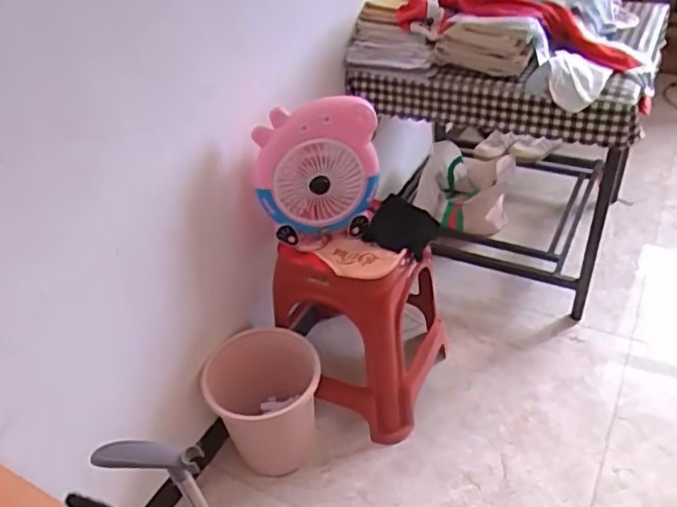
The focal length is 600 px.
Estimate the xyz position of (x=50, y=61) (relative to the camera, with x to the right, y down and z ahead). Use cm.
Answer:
(-35.1, -23.5, 72.7)

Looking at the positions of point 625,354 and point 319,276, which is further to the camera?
point 625,354

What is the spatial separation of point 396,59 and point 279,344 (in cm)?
68.8

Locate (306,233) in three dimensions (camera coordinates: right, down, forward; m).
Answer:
(-0.068, -0.041, 1.259)

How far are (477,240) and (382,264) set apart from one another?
2.205 feet

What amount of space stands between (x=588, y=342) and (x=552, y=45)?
2.459 ft

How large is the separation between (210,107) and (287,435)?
786 millimetres

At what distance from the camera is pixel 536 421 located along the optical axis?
55.25 inches

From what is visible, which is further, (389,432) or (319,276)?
(389,432)

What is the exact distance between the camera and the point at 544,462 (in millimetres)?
1322

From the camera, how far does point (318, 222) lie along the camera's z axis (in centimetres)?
121.7

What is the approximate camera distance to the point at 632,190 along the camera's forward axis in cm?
209.2

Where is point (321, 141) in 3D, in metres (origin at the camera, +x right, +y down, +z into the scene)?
(-0.033, -0.214, 1.147)

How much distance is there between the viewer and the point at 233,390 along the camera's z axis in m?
1.400

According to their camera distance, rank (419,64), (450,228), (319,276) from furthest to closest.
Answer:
(450,228)
(419,64)
(319,276)

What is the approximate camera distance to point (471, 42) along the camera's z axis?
1258mm

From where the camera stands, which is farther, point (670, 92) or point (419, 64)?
point (670, 92)

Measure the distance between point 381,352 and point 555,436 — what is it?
0.444m

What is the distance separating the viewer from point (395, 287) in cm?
123.6

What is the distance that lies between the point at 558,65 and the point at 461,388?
77.0 centimetres

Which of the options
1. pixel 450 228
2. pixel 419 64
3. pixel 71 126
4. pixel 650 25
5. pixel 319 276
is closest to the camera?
pixel 71 126

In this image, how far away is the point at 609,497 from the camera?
49.35 inches

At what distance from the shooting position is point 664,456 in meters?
1.324
